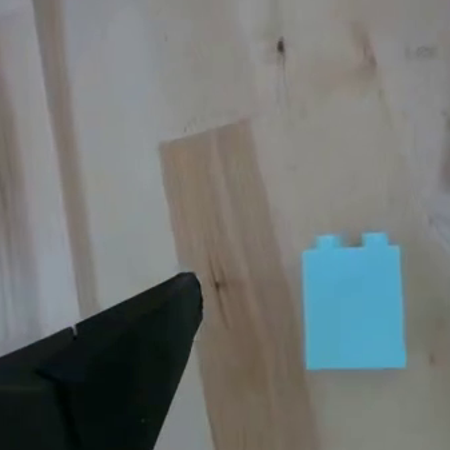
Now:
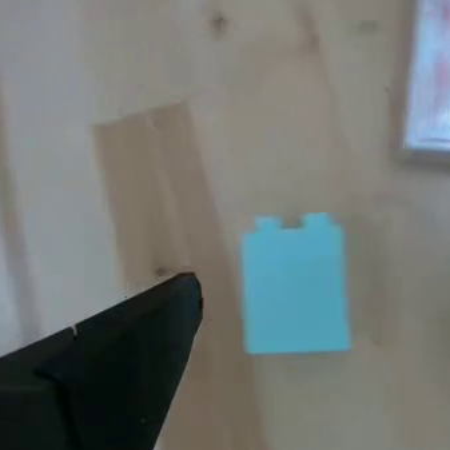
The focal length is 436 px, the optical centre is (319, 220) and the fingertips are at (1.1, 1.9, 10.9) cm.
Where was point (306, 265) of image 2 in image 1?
[366, 283]
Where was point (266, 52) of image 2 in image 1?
[325, 75]
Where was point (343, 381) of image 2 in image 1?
[398, 399]
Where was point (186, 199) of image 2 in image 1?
[247, 216]
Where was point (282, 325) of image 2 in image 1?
[342, 342]
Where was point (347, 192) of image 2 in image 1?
[406, 213]
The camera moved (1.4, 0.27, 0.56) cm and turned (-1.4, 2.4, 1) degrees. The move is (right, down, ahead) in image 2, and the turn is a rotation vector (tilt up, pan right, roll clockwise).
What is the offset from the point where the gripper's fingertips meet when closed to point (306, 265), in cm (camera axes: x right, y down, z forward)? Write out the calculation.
Same point in image 1: (366, 283)
Lens distortion: small
Without the rotation = (366, 283) rotated by (1.4, -2.4, -1) degrees = (348, 271)
Shift in x = 348 − 306 = 42 px
Pixels from centre = 348 − 319 = 29 px
Depth = (focal length × move right − pixels from centre × move ahead) / shift = (436 × 1.4 − 29 × 0.56) / 42 = (610.4 − 16.24) / 42 = 594.16 / 42 = 14.1 cm
Right of the camera = (x − centre x) × depth / focal length = (306 − 319) × 14.1 / 436 = -0.4 cm
Down from the camera = (y − centre y) × depth / focal length = (265 − 220) × 14.1 / 436 = 1.5 cm
Offset = (right, down, depth) − fingertips = (-0.4, 1.5, 14.1) − (1.1, 1.9, 10.9) = (-1.5, -0.4, 3.2) cm
If I closed now, would that point be between the fingertips? no
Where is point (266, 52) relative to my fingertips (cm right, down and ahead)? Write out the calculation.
Same point in image 1: (325, 75)
Lens distortion: small
Without the rotation = (325, 75) rotated by (1.4, -2.4, -1) degrees = (304, 63)
Shift in x = 304 − 266 = 38 px
Pixels from centre = 304 − 319 = -15 px
Depth = (focal length × move right − pixels from centre × move ahead) / shift = (436 × 1.4 − (-15) × 0.56) / 38 = (610.4 − (-8.4)) / 38 = 618.8 / 38 = 16.3 cm
Right of the camera = (x − centre x) × depth / focal length = (266 − 319) × 16.3 / 436 = -2.0 cm
Down from the camera = (y − centre y) × depth / focal length = (52 − 220) × 16.3 / 436 = -6.3 cm
Offset = (right, down, depth) − fingertips = (-2.0, -6.3, 16.3) − (1.1, 1.9, 10.9) = (-3.1, -8.2, 5.4) cm
If I closed now, would that point be between the fingertips? no
